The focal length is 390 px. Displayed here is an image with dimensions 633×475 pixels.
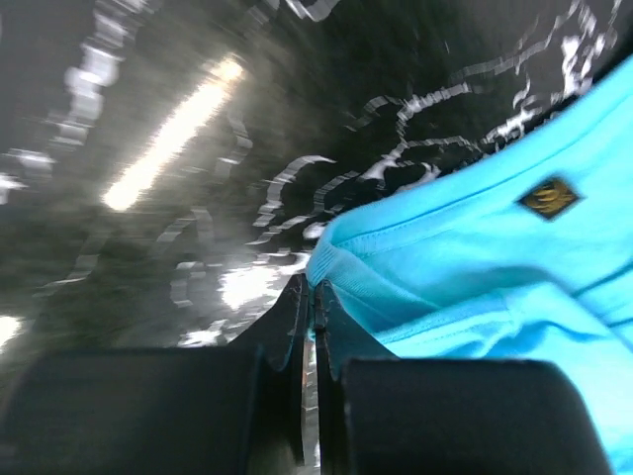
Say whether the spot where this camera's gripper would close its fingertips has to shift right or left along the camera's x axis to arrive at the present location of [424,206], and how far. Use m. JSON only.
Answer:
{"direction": "right", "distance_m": 0.042}

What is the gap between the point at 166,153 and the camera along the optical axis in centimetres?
14.8

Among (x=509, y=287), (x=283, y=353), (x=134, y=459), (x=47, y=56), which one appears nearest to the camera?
(x=134, y=459)

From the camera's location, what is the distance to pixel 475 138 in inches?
5.86

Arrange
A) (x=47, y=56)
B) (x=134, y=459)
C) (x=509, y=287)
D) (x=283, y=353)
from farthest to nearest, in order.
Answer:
(x=509, y=287) → (x=47, y=56) → (x=283, y=353) → (x=134, y=459)

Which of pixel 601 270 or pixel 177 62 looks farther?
pixel 601 270

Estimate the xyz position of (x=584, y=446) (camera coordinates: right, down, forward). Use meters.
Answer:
(0.020, 0.016, 0.029)

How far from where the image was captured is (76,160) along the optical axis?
5.81 inches

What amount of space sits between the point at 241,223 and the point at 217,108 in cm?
4.5

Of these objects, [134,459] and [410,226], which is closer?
[134,459]

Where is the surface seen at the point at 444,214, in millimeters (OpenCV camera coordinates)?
(47, -10, 144)

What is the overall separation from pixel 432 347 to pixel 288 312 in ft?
0.258

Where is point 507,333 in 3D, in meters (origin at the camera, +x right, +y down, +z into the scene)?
(0.081, 0.039, 0.162)

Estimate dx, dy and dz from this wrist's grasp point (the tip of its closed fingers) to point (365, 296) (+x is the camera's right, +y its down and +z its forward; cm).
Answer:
(2.1, 0.2, 0.3)

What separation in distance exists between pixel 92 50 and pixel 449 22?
0.412ft

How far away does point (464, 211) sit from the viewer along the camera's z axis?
0.144 meters

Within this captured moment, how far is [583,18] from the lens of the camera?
0.135m

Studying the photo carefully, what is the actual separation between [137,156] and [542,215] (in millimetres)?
158

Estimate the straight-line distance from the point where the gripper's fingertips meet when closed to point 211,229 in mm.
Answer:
50

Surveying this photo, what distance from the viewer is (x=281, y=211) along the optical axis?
15.8 cm

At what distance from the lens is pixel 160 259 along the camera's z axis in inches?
6.46

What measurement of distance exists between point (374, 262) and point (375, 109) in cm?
5.8

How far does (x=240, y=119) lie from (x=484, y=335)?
13.1 centimetres

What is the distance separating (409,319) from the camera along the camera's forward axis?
0.159 meters

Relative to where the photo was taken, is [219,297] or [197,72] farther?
[219,297]

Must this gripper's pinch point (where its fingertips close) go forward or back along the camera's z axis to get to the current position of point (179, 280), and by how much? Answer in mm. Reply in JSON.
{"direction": "forward", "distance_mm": 19}

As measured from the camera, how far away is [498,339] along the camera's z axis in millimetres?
163
